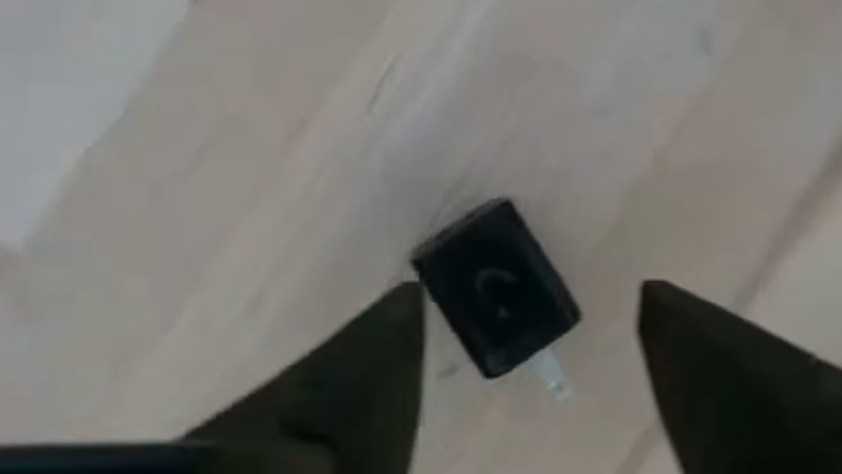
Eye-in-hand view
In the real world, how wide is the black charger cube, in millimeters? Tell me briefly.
I'd estimate 31 mm.
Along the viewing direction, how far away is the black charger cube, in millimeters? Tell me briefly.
Maybe 169 mm.
